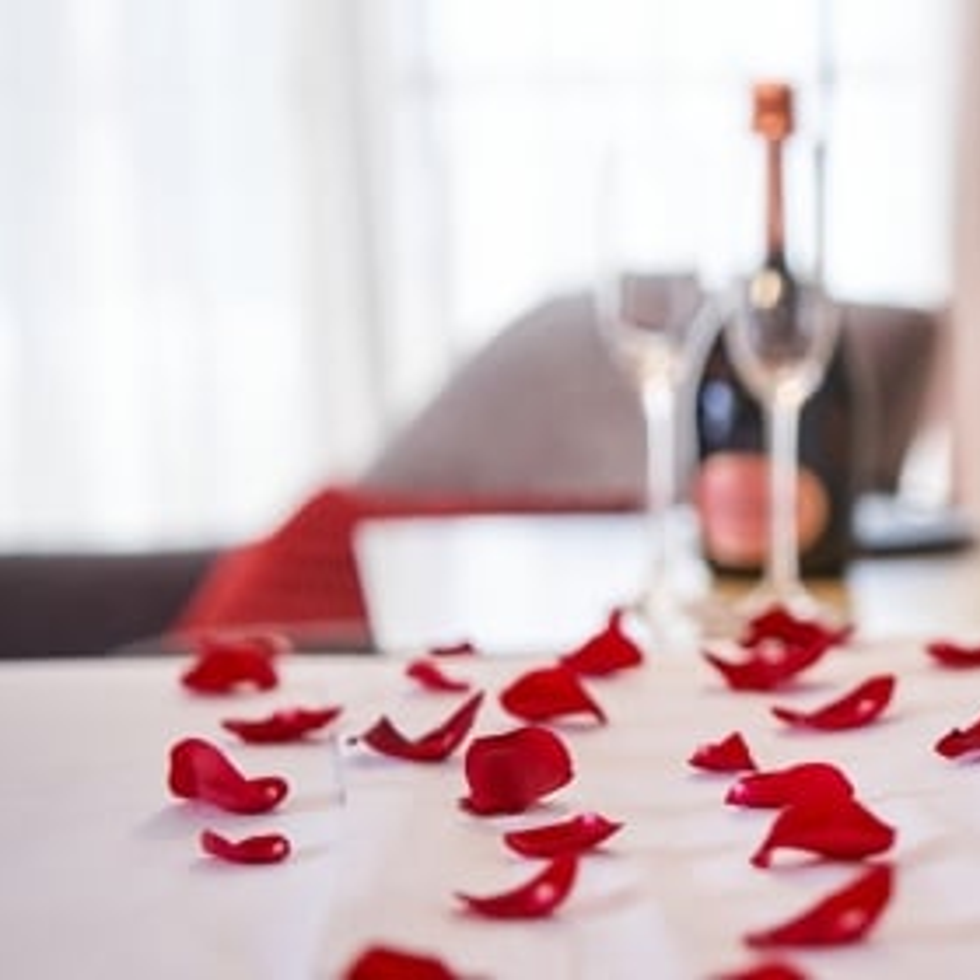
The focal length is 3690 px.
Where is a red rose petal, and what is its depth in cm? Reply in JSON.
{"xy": [834, 915], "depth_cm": 124.4}
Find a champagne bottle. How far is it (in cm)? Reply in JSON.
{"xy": [747, 421], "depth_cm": 200.7}
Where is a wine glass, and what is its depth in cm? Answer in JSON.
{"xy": [656, 344], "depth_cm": 193.5}
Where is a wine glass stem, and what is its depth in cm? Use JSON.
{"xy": [659, 474], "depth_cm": 197.3}
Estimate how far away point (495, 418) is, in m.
2.539
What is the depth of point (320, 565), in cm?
205.8
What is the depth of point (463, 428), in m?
2.539
